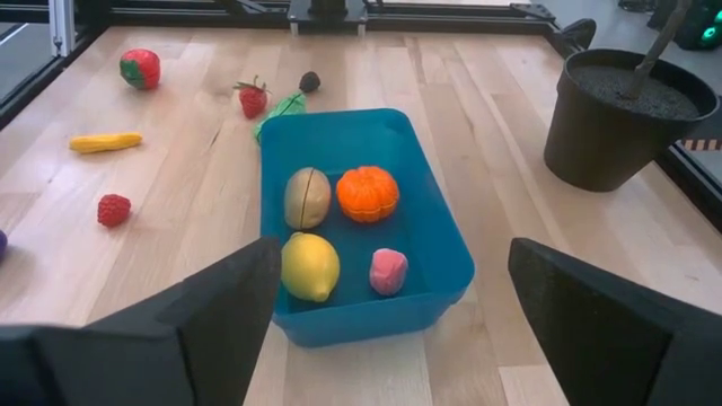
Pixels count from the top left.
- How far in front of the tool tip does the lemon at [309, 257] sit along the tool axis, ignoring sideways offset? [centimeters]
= 12.5
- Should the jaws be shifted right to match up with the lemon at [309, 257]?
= nope
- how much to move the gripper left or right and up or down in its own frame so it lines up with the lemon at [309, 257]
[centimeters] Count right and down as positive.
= (-4.4, 6.7)
